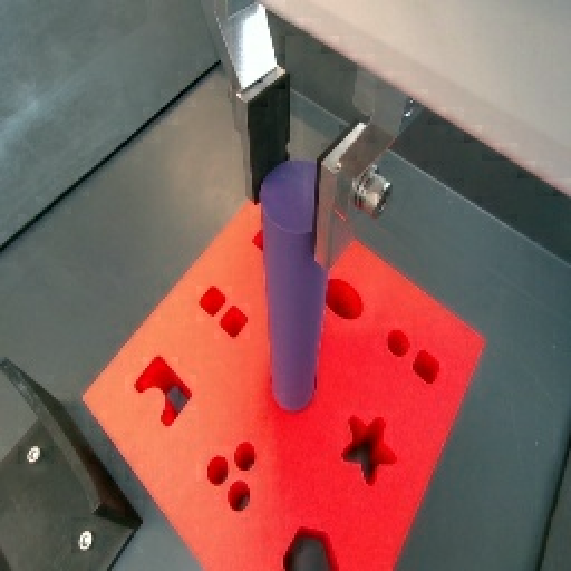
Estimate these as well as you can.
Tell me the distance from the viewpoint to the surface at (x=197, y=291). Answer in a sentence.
The camera is 30.4 cm from the surface at (x=197, y=291).
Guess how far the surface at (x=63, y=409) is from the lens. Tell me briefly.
30.4 cm, roughly.
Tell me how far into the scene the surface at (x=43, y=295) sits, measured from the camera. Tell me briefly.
Somewhere near 36.3 cm.
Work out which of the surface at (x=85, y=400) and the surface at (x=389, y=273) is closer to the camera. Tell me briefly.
Looks like the surface at (x=85, y=400).
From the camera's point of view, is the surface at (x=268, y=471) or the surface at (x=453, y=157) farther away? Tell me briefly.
Looks like the surface at (x=453, y=157).
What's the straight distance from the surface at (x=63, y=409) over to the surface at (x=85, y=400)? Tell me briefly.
Somewhere around 5.9 cm.
